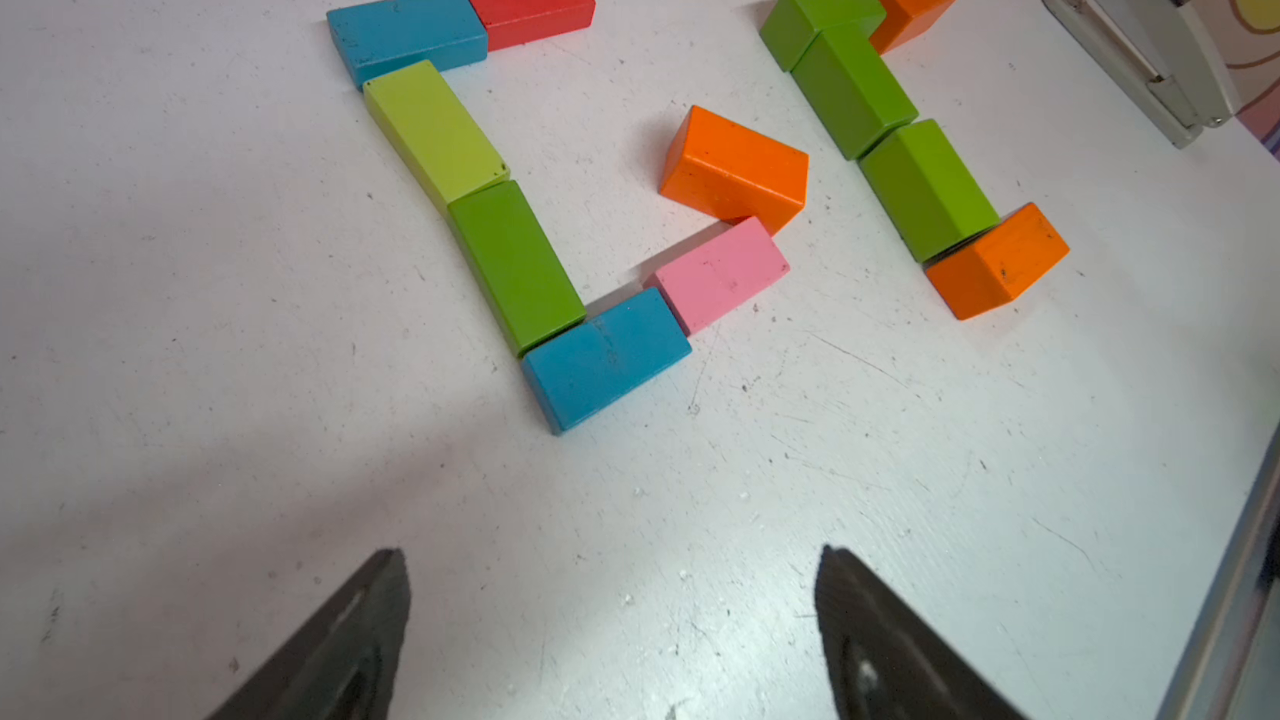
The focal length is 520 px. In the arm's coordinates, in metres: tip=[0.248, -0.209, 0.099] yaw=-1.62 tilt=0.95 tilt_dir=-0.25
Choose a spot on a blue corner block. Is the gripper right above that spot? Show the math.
Blue corner block: pixel (606, 357)
Going straight down, the gripper lands at: (535, 569)
Gap right in the picture ≈ 0.019 m
Gap up in the picture ≈ 0.065 m
Picture right, in the arm's axes = (cos(yaw), sin(yaw)) = (cos(-1.62), sin(-1.62)) = (-0.049, -0.999)
Picture up, in the arm's axes = (-sin(yaw), cos(yaw)) = (0.999, -0.049)
Move = gap right × picture right + gap up × picture up = 0.019 × (-0.049, -0.999) + 0.065 × (0.999, -0.049) = (0.064, -0.022) m
Target = tip + move = (0.248, -0.209) + (0.064, -0.022) = (0.312, -0.231) m
Length of the move = √(0.064² + (-0.022)²) = 0.068 m
Lined up (within 0.02 m)? 0.068 ≥ 0.02, so no
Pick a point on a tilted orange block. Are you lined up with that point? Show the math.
Tilted orange block: pixel (734, 169)
Going straight down, the gripper lands at: (535, 569)
Gap right in the picture ≈ 0.072 m
Gap up in the picture ≈ 0.144 m
Picture right, in the arm's axes = (cos(yaw), sin(yaw)) = (cos(-1.62), sin(-1.62)) = (-0.049, -0.999)
Picture up, in the arm's axes = (-sin(yaw), cos(yaw)) = (0.999, -0.049)
Move = gap right × picture right + gap up × picture up = 0.072 × (-0.049, -0.999) + 0.144 × (0.999, -0.049) = (0.140, -0.079) m
Target = tip + move = (0.248, -0.209) + (0.140, -0.079) = (0.388, -0.288) m
Length of the move = √(0.140² + (-0.079)²) = 0.161 m
Lined up (within 0.02 m)? 0.161 ≥ 0.02, so no
